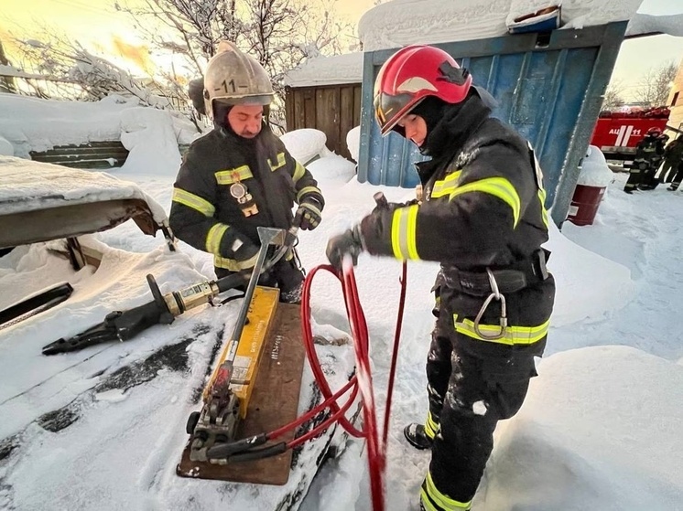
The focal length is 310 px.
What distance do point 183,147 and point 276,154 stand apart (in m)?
9.68

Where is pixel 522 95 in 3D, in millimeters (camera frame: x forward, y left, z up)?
(4113, -2437, 2159)

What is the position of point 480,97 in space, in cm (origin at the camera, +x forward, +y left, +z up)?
(122, -55, 63)

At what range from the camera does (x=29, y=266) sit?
3.11m

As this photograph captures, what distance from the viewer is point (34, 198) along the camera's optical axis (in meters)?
1.54

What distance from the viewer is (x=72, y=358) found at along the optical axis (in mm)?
1484

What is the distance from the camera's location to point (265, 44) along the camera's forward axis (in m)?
11.1

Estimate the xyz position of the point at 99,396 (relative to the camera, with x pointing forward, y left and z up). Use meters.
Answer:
(1.30, 1.03, -0.60)

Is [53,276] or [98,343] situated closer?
[98,343]

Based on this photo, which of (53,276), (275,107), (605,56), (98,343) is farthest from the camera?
(275,107)

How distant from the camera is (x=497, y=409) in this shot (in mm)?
1281

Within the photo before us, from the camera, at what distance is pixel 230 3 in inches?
400

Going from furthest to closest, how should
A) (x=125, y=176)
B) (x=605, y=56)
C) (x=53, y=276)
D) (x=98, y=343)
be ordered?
(x=125, y=176)
(x=605, y=56)
(x=53, y=276)
(x=98, y=343)

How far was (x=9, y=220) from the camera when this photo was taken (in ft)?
5.24

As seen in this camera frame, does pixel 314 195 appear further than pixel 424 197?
Yes

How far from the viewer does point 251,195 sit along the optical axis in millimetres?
2014

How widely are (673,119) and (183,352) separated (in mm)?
24030

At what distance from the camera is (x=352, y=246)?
124 centimetres

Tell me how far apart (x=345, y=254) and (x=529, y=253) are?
0.72 meters

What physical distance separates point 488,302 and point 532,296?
0.67 ft

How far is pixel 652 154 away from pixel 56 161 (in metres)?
15.3

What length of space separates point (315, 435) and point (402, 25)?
17.4ft
